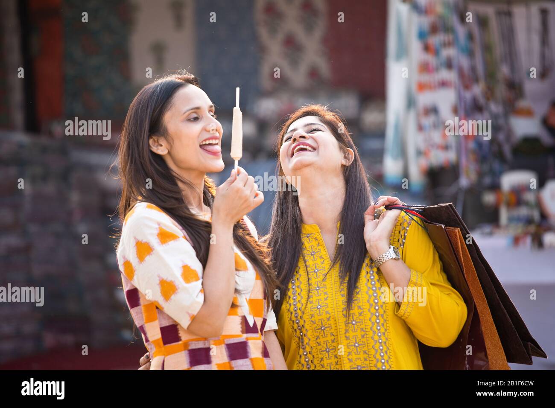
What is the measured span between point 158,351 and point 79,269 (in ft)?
11.5

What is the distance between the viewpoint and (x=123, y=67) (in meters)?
5.28

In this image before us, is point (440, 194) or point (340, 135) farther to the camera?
point (440, 194)

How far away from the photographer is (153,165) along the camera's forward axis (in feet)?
6.35

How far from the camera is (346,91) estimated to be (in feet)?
16.6

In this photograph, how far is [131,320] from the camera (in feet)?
16.1

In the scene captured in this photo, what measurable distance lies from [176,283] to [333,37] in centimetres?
400

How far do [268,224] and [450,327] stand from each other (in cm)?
237

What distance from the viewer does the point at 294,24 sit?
519 centimetres

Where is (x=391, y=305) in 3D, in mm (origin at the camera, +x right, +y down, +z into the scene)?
(409, 363, 2131)

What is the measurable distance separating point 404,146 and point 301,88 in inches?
55.4

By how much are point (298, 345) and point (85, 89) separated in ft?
12.8

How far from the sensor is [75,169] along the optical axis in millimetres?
5156

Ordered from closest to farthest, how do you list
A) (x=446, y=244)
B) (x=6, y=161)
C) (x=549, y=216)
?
(x=446, y=244) < (x=549, y=216) < (x=6, y=161)

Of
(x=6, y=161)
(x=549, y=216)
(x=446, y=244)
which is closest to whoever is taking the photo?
(x=446, y=244)

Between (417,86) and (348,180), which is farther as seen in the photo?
(417,86)

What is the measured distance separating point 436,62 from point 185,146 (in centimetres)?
257

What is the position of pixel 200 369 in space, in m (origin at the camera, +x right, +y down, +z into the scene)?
(-0.23, 0.49, 1.76)

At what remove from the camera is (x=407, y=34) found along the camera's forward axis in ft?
13.4

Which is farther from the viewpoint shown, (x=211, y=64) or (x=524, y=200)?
(x=211, y=64)

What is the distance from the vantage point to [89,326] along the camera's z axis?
500 centimetres

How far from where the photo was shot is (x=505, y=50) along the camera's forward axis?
13.6 ft

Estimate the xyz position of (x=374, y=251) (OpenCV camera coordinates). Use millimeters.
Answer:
(347, 168, 2127)
